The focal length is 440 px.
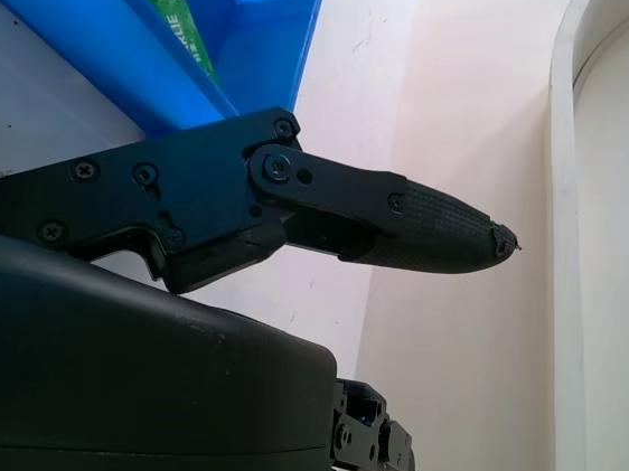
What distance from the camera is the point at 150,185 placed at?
7.3cm

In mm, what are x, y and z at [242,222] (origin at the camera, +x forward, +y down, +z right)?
(78, -2, -13)

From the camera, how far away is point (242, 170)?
0.080 m

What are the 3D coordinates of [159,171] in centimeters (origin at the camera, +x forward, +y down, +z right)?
(7.4, -1.1, -2.6)

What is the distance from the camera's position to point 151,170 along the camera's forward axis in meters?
0.073

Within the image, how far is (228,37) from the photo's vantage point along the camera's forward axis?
311 mm

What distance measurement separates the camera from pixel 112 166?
0.234 feet

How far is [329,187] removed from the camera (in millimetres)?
83

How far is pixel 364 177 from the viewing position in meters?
0.087

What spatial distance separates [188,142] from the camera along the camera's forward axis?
0.254 feet

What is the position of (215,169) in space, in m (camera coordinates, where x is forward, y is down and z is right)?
(0.078, -0.012, -0.018)

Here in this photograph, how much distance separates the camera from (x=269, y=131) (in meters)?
0.084
